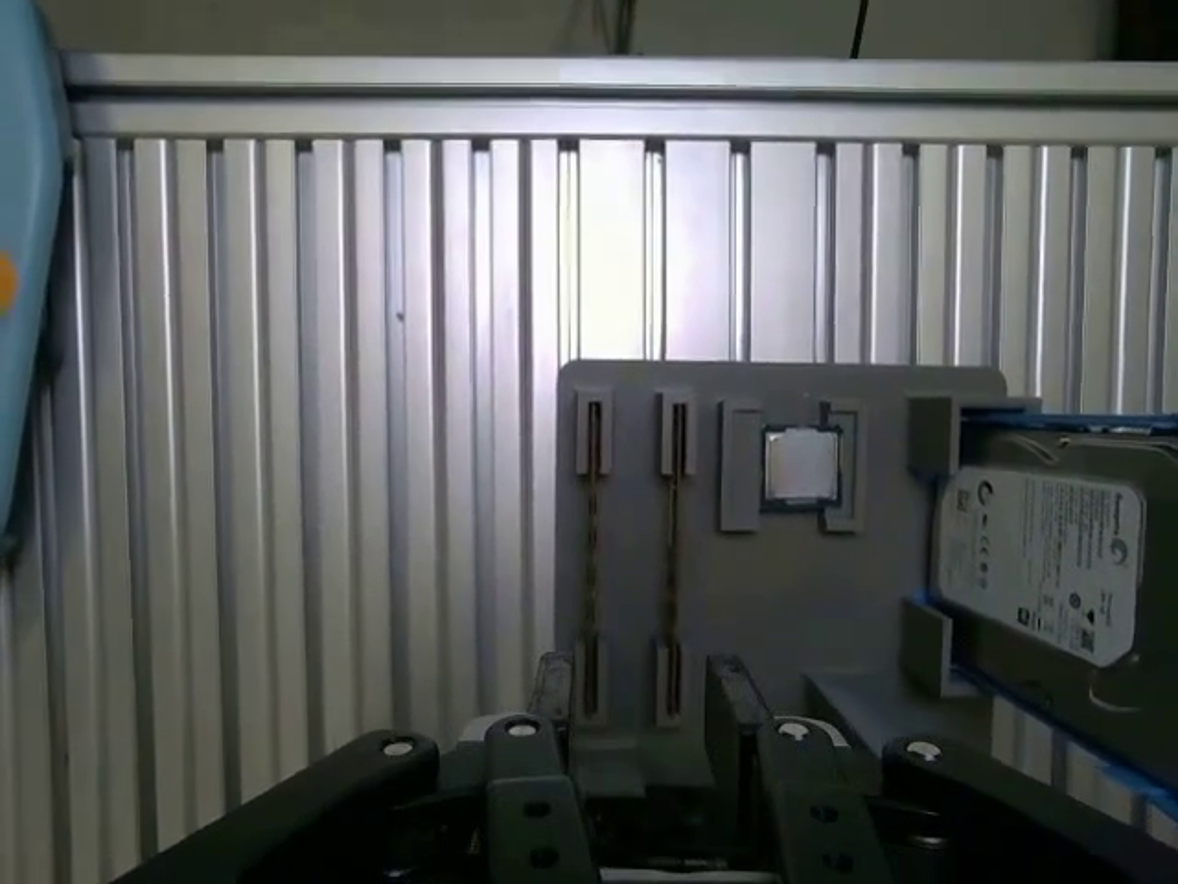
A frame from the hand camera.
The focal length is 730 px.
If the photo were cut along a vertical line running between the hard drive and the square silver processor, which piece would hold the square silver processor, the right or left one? Left.
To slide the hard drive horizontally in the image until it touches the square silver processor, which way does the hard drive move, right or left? Left.
